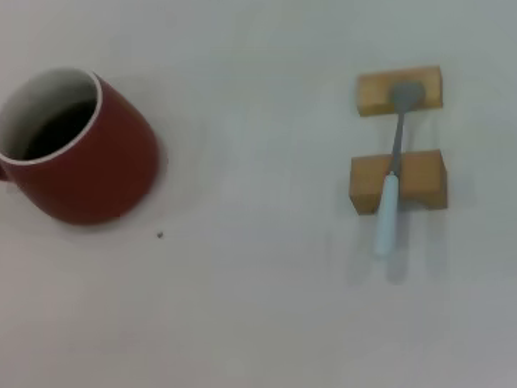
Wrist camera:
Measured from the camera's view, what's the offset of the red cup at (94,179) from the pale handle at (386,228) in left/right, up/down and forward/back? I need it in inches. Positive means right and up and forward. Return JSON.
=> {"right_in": -7.7, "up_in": 1.0, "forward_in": 2.3}
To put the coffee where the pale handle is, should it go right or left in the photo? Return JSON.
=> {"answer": "right"}
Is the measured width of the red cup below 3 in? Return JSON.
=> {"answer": false}
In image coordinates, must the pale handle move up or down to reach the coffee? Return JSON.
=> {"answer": "up"}
